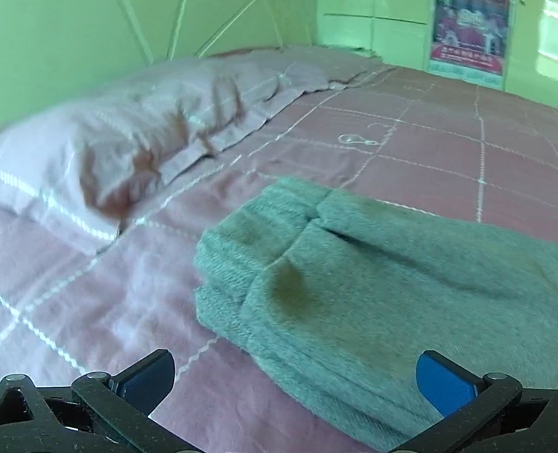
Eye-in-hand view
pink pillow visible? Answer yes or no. Yes
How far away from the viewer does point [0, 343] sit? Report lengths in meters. 0.197
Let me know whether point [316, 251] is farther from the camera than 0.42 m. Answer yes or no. No
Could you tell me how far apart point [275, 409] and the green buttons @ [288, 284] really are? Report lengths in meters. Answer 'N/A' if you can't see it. N/A
